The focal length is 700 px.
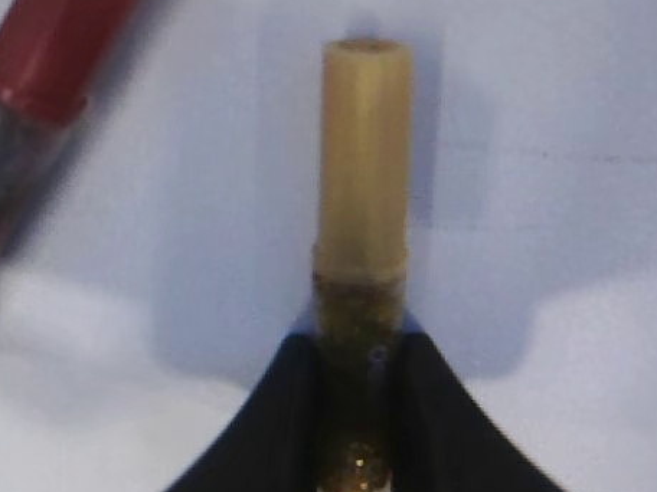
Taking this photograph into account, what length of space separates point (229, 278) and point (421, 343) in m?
0.032

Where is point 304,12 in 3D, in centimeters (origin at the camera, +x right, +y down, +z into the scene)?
(-0.3, -3.2, 9.5)

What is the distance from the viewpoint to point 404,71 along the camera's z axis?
9.2 centimetres

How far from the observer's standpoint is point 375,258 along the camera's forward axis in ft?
0.327

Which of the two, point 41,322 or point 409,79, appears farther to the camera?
point 41,322

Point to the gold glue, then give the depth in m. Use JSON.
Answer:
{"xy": [365, 251], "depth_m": 0.099}

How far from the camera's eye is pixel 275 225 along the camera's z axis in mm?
109

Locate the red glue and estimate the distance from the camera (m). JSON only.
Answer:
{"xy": [25, 121], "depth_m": 0.094}

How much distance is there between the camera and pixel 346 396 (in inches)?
4.23

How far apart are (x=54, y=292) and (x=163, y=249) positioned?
0.020 metres

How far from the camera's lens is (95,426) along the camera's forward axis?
0.129 meters

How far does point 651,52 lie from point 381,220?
0.044m

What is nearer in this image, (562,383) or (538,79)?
(538,79)

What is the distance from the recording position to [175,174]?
0.349 ft

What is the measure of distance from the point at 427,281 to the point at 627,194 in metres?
0.033

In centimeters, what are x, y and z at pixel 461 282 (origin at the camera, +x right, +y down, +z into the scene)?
(2.1, 0.6, 11.2)

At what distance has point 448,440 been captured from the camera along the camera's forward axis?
85 mm

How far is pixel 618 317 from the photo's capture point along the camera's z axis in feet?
0.373
